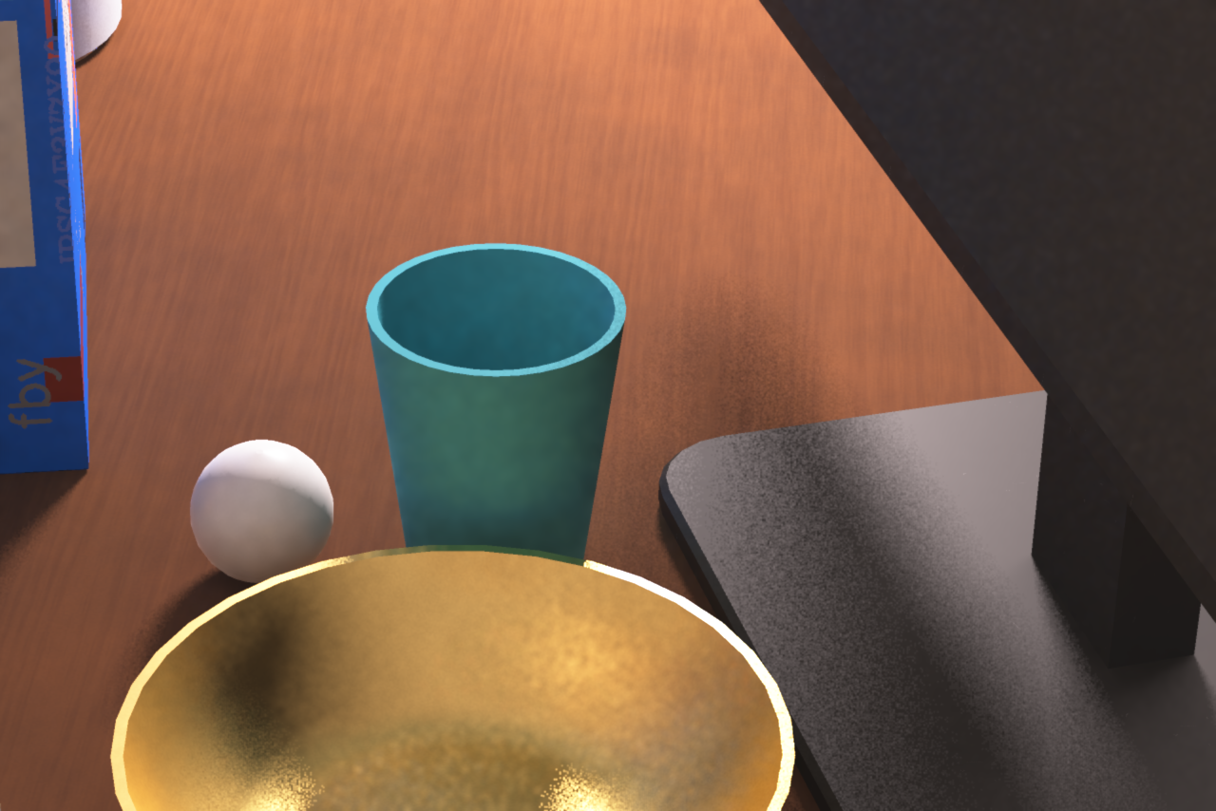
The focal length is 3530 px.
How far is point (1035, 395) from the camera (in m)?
1.061
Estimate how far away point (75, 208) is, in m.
1.045
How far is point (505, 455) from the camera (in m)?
0.943
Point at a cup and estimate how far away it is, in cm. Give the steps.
Position in the image: (496, 424)
Endpoints: (479, 545), (500, 243)
Size in pixels = √((500 − 479)² + (545 − 243)²) = 303 px
Physical size ≈ 8.6 cm
Distance from the camera = focal length × physical size ÷ size in pixels = 3530 × 8.6 ÷ 303 = 100.2 cm
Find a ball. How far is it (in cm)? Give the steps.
Position in the image: (261, 511)
Endpoints: (194, 533), (327, 485)
Size in pixels = √((327 − 194)² + (533 − 485)²) = 141 px
Physical size ≈ 3.9 cm
Distance from the camera = focal length × physical size ÷ size in pixels = 3530 × 3.9 ÷ 141 = 97.6 cm
